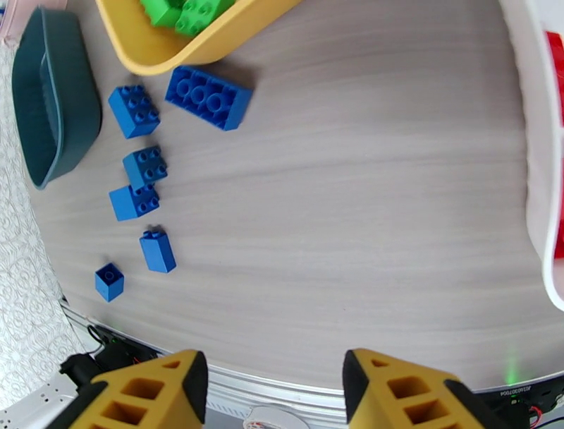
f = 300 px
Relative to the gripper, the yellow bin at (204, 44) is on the left.
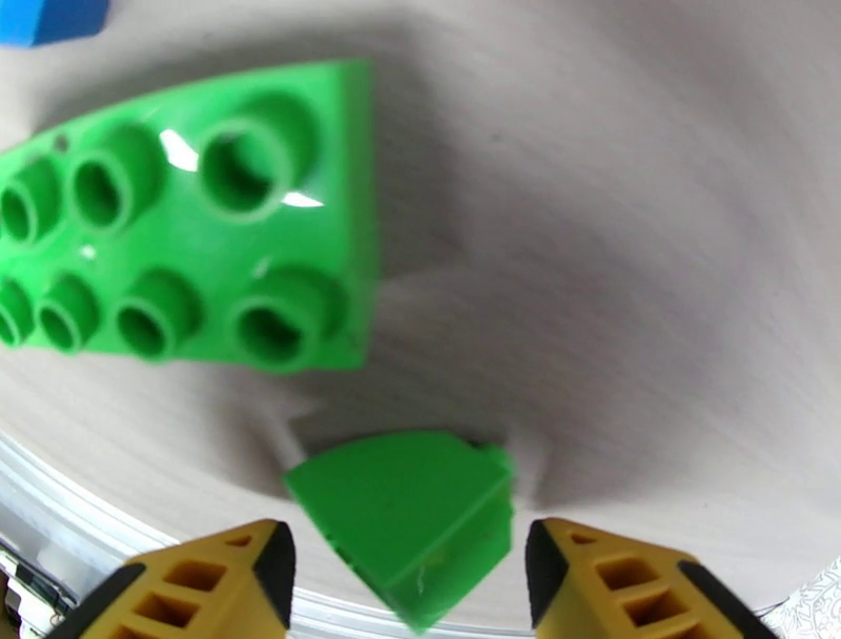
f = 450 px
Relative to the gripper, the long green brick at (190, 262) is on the left.
